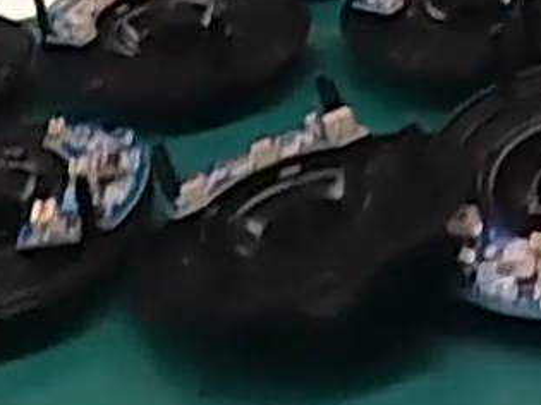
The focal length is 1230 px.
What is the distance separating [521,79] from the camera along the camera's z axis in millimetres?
382

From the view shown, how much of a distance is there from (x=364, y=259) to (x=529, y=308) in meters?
0.047

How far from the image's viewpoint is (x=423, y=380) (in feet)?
1.045

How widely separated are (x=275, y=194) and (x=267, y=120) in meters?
0.064

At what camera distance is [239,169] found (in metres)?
0.381

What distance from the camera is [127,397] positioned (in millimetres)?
322

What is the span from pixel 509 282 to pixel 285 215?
0.073 meters

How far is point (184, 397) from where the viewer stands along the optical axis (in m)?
0.322

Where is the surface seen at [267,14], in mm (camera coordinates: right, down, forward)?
(-1, -74, 481)

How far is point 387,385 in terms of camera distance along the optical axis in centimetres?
31.8

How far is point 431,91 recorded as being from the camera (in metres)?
0.427

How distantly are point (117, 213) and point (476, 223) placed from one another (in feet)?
0.336

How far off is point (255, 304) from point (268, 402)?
0.026m

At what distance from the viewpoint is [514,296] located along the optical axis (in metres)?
0.324

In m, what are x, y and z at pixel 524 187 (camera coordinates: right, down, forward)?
(0.076, -0.004, 0.365)

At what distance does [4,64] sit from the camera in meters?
0.475

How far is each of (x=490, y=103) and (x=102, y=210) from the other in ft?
0.404

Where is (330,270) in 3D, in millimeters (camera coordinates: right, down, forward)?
(15, 17, 313)
